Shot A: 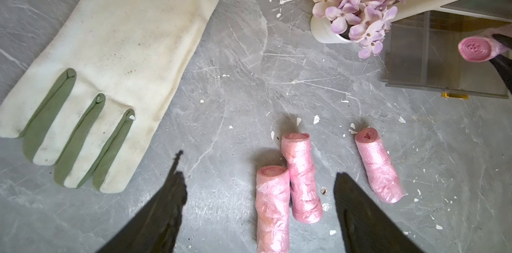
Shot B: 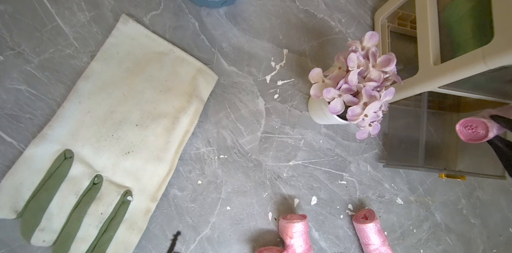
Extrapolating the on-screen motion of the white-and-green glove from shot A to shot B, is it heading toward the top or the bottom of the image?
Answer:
The bottom
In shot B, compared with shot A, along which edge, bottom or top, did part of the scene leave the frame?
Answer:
Bottom
